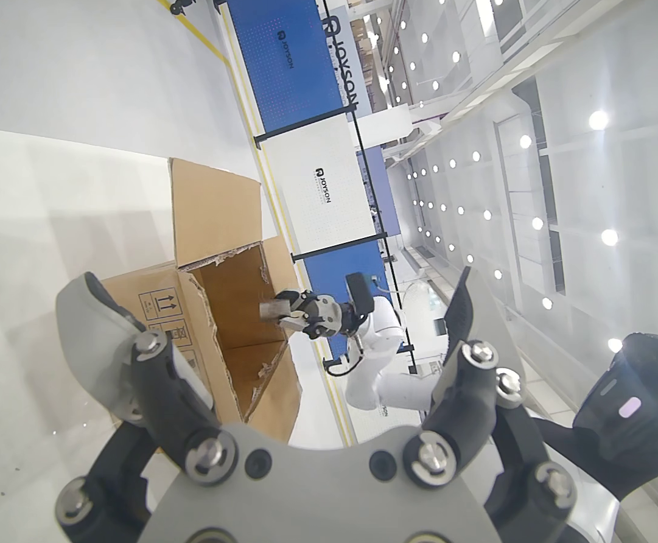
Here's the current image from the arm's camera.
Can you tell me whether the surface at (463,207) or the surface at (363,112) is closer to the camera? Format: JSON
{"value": "surface at (363,112)"}
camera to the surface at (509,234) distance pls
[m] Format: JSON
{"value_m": 5.64}
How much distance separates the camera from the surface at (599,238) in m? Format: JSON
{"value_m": 3.98}
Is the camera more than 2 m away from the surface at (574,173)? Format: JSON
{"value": true}
